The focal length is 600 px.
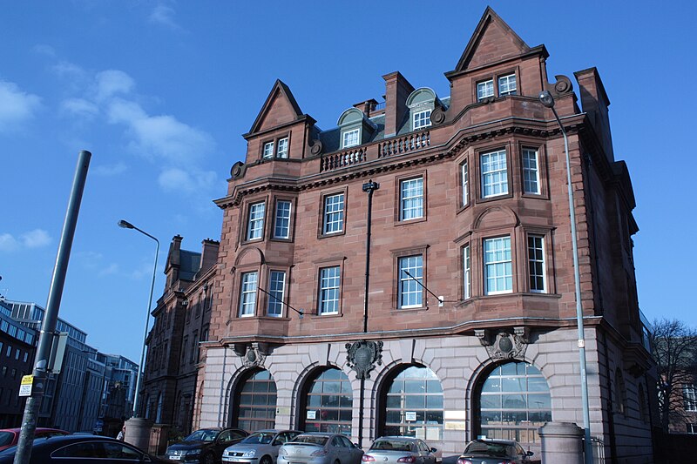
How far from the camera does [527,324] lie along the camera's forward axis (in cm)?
2216

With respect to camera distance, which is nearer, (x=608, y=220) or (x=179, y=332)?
(x=608, y=220)

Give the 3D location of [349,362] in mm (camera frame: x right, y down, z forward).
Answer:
(59, 5876, 26938)

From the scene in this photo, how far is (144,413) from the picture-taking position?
230 ft

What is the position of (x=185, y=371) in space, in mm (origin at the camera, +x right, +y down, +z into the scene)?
(-13760, 11742, 50469)

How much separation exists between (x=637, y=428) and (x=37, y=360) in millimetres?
25824

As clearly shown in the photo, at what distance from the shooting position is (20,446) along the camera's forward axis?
896 centimetres

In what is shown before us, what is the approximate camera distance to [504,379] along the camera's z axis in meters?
23.3

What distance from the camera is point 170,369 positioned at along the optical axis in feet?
179

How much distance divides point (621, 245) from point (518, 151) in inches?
310

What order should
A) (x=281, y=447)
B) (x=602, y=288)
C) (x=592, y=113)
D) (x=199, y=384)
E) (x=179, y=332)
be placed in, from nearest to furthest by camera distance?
1. (x=281, y=447)
2. (x=602, y=288)
3. (x=592, y=113)
4. (x=199, y=384)
5. (x=179, y=332)

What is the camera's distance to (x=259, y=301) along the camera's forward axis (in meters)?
29.5

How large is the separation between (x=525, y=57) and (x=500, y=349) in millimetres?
12975

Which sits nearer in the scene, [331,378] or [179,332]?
[331,378]

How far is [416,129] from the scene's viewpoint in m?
30.5

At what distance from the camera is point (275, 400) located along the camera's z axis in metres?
28.8

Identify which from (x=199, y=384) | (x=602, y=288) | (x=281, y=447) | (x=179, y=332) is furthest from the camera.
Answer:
(x=179, y=332)

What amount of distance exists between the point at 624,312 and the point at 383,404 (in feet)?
38.0

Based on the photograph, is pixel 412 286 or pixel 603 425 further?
pixel 412 286

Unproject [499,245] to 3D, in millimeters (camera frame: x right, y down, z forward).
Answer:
(6063, 524, 24031)

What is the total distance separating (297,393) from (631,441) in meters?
14.6

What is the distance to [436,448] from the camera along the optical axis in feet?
74.0

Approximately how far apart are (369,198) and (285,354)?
28.1ft
